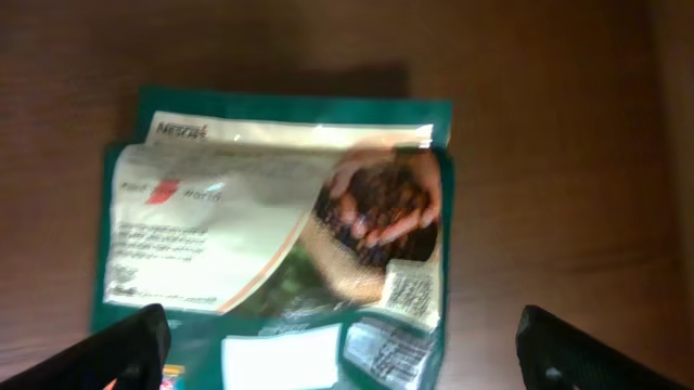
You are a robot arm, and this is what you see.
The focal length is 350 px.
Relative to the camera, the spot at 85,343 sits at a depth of seven centimetres.
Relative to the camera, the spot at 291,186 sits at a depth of twenty centimetres.
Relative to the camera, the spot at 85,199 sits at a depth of twenty-five centimetres.
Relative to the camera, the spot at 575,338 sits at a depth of seven centimetres.
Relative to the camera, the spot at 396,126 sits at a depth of twenty-three centimetres.
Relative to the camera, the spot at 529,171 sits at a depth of twenty-seven centimetres.
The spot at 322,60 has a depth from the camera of twenty-six centimetres.
